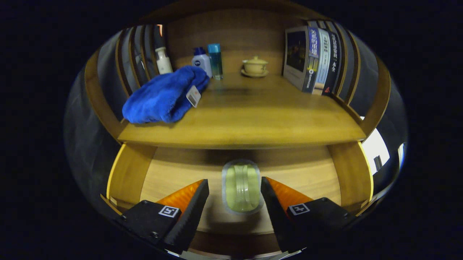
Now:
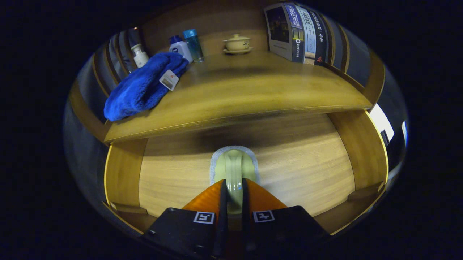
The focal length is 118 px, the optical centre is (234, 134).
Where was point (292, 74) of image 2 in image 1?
[300, 106]
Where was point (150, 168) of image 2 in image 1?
[158, 171]
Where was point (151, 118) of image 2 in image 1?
[176, 131]
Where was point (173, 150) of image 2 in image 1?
[183, 158]
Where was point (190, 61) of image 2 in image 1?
[210, 77]
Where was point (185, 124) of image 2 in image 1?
[209, 143]
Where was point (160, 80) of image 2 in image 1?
[187, 96]
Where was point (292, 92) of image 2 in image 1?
[297, 126]
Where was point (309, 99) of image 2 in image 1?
[309, 133]
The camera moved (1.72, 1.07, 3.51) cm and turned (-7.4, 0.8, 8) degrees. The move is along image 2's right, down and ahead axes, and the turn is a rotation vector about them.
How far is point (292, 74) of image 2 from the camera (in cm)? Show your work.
Match in image 1: (300, 106)
Lens distortion: too large to triangulate
Depth by eye ≈ 16.0 cm
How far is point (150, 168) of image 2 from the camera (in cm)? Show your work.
Match in image 1: (158, 171)
Lens distortion: too large to triangulate
Depth by eye ≈ 22.3 cm
